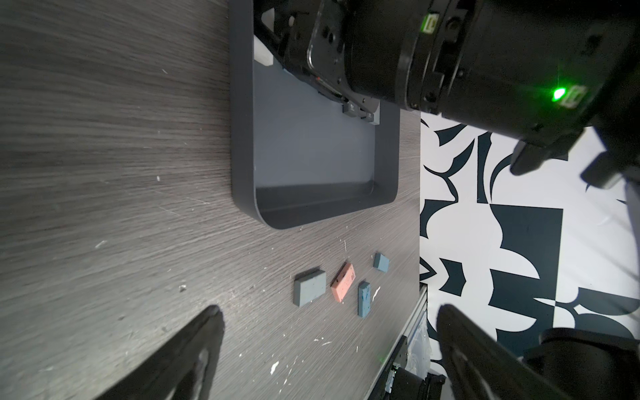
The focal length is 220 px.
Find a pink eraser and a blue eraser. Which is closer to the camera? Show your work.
Pink eraser: at (345, 278), depth ≈ 31.0 cm
Blue eraser: at (363, 288), depth ≈ 35.9 cm
Comparison: 31.0 < 35.9
Closer to the camera: pink eraser
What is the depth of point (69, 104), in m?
0.110
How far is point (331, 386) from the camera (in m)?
0.311
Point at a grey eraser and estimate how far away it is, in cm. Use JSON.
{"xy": [310, 286], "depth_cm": 25.0}
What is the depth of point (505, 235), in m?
0.582
